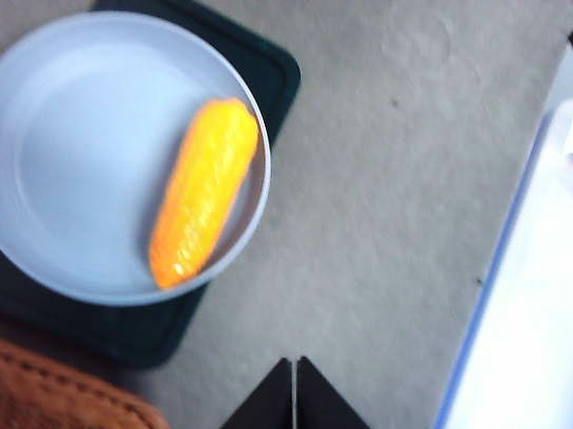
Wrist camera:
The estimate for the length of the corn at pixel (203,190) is 14.6 cm.
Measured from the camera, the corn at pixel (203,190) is 33.5 cm away.
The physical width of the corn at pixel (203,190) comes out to 4.9 cm.
